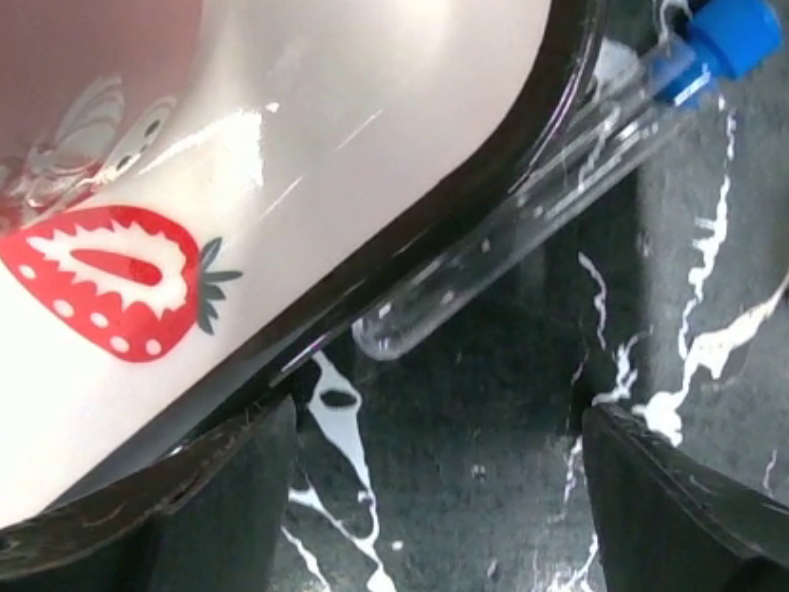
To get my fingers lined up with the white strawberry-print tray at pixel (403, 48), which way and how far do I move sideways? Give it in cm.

left 0.5 centimetres

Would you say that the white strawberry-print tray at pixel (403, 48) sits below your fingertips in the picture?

no

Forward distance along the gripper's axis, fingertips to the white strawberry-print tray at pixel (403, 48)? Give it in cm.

roughly 3.0 centimetres

